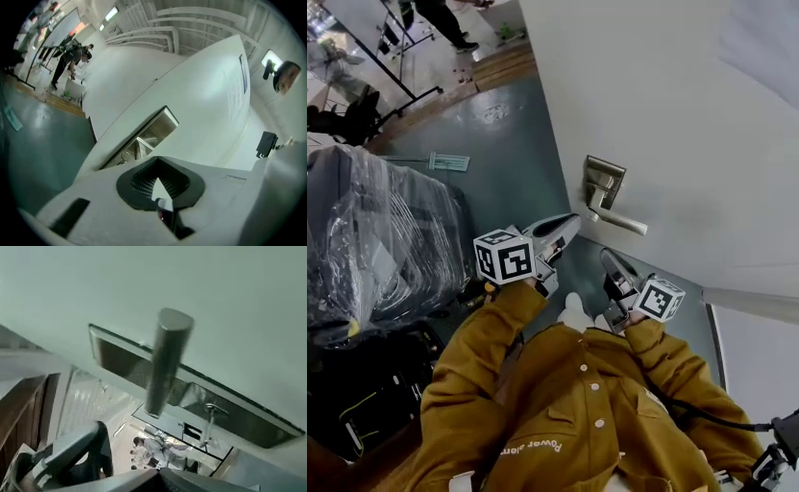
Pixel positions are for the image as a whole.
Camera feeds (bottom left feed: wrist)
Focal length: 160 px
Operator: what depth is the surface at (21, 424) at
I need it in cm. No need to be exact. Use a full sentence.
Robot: Seen from the camera, the surface at (21, 424) lies at a depth of 108 centimetres.
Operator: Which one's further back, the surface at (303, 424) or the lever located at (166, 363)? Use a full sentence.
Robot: Of the surface at (303, 424) and the lever located at (166, 363), the more remote from the camera is the surface at (303, 424).
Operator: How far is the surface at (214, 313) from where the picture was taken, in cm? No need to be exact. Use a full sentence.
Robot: The distance between the lens and the surface at (214, 313) is 13 centimetres.
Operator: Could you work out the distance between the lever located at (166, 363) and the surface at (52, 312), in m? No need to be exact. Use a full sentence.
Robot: distance from the lever located at (166, 363) to the surface at (52, 312) is roughly 0.22 metres
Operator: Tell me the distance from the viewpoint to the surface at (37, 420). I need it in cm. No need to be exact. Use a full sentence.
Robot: The depth of the surface at (37, 420) is 170 centimetres.
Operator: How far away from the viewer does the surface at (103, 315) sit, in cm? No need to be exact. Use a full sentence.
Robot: The camera sees the surface at (103, 315) at a depth of 19 centimetres.
